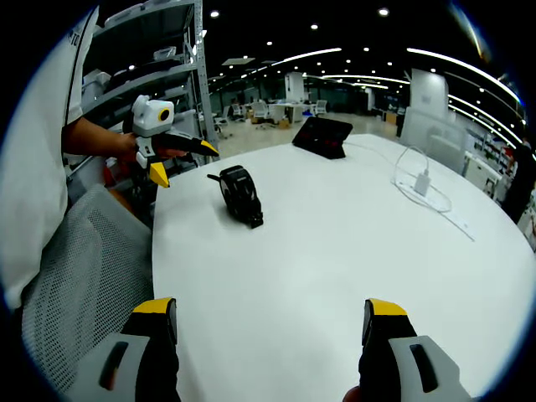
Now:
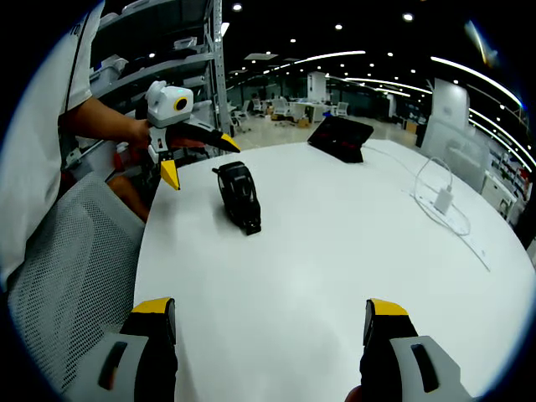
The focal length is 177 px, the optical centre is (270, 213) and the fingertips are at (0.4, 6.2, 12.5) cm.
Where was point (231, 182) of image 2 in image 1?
[234, 183]
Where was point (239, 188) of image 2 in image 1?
[242, 188]
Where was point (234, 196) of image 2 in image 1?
[238, 195]
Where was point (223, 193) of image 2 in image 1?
[225, 195]
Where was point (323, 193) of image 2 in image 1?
[313, 187]
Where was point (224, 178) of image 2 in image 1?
[227, 181]
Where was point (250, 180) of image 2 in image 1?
[250, 180]
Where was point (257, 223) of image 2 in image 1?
[260, 217]
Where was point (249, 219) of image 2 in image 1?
[252, 214]
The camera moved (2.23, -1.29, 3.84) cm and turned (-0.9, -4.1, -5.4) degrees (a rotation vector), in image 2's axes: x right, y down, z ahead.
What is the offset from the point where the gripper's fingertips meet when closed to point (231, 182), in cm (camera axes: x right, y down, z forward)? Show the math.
Match in image 1: (234, 183)
Lens distortion: small
With the camera's turn undone = (234, 183) rotated by (0.9, 4.1, 5.4) degrees = (250, 178)
Parallax in x = 250 − 231 = 19 px
Pixels from centre = 250 − 270 = -20 px
Depth = (focal length × move right − pixels from centre × move ahead) ÷ parallax = (177 × 2.23 − (-20) × 3.84) ÷ 19 = (394.71 − (-76.8)) ÷ 19 = 471.51 ÷ 19 = 24.8 cm
Right of the camera ≈ -5.6 cm
Down from the camera ≈ -4.5 cm
Offset = (right, down, depth) − fingertips = (-5.6, -4.5, 24.8) − (0.4, 6.2, 12.5) = (-6.0, -10.7, 12.3) cm
Between the fingers? no
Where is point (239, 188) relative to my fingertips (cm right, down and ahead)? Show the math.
Match in image 1: (242, 188)
Lens distortion: small
With the camera's turn undone = (242, 188) rotated by (0.9, 4.1, 5.4) degrees = (257, 183)
Parallax in x = 257 − 239 = 18 px
Pixels from centre = 257 − 270 = -13 px
Depth = (focal length × move right − pixels from centre × move ahead) ÷ parallax = (177 × 2.23 − (-13) × 3.84) ÷ 18 = (394.71 − (-49.92)) ÷ 18 = 444.63 ÷ 18 = 24.7 cm
Right of the camera = (x − centre x) × depth ÷ focal length = (239 − 270) × 24.7 ÷ 177 = -4.3 cm
Down from the camera = (y − centre y) × depth ÷ focal length = (188 − 213) × 24.7 ÷ 177 = -3.5 cm
Offset = (right, down, depth) − fingertips = (-4.3, -3.5, 24.7) − (0.4, 6.2, 12.5) = (-4.7, -9.7, 12.2) cm
Between the fingers? no
